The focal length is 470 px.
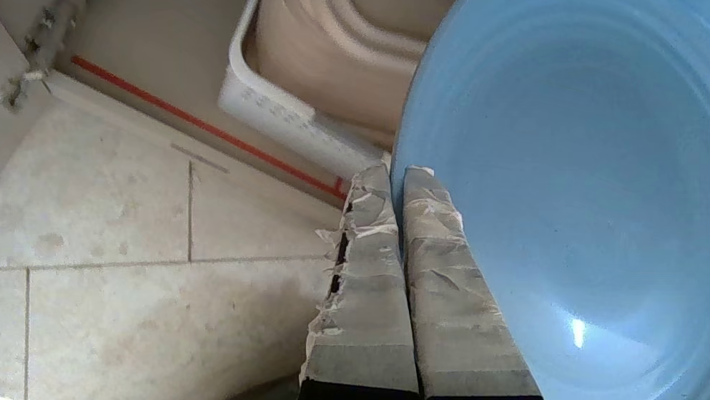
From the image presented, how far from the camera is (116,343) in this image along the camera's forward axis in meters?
0.583

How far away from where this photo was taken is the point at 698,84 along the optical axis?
0.178 meters

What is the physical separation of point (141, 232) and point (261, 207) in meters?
0.161

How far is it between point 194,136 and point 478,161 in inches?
18.54

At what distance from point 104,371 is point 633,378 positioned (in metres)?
0.604

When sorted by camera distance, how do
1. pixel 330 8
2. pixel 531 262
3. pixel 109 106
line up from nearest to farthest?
pixel 531 262 < pixel 330 8 < pixel 109 106

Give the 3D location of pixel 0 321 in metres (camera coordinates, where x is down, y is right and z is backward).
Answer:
(0.141, -0.412, -0.530)

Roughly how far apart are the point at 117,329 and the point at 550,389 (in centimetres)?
57.3

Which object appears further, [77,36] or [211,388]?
[211,388]

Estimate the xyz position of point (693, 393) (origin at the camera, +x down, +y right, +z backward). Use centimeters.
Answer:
(7.3, 12.8, -16.9)

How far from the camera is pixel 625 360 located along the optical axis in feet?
0.559

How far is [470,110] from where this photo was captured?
0.154 metres

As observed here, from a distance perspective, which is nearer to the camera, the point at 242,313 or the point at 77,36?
the point at 77,36

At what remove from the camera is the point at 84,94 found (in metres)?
0.476

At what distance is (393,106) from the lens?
1.357 ft

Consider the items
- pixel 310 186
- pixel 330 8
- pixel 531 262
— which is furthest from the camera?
pixel 310 186

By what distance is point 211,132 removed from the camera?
568 mm

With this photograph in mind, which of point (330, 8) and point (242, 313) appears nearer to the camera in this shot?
point (330, 8)

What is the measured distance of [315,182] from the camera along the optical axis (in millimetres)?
627

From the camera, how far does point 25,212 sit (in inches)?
21.38

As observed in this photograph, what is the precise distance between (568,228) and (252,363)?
58.7 cm

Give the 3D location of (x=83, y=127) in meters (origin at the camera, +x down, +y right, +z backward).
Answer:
(-0.090, -0.334, -0.569)

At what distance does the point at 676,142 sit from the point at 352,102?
0.277 metres
